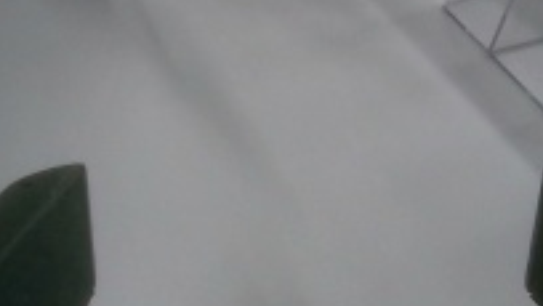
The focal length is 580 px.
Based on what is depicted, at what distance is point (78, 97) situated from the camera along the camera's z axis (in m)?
0.24

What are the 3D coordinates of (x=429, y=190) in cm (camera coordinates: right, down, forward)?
(6.0, 1.4, 22.2)

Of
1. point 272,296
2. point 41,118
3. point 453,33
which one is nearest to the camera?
point 272,296

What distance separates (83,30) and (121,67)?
1.33 inches

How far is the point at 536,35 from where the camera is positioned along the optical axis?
242 mm

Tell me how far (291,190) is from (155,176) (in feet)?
0.17

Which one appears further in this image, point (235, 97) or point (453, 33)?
point (453, 33)

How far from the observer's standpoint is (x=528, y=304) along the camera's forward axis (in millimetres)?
193

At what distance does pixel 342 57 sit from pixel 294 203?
87mm

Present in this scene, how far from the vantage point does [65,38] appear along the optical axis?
268 mm

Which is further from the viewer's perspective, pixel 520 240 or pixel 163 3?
pixel 163 3

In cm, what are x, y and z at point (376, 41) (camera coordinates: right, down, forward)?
(5.0, -5.3, 27.7)

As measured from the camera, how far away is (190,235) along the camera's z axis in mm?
204

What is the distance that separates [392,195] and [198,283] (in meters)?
0.08

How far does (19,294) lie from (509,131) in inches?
8.62

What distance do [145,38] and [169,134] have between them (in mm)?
62

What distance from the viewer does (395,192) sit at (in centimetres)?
22.0

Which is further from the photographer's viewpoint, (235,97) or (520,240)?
(235,97)

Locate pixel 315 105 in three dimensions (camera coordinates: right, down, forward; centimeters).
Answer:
(1.9, -2.0, 24.8)

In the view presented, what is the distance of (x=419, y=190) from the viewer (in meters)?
0.22

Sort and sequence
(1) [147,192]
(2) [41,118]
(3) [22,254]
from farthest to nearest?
(2) [41,118]
(1) [147,192]
(3) [22,254]

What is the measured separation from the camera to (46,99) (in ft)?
0.80

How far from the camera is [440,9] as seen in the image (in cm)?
29.6
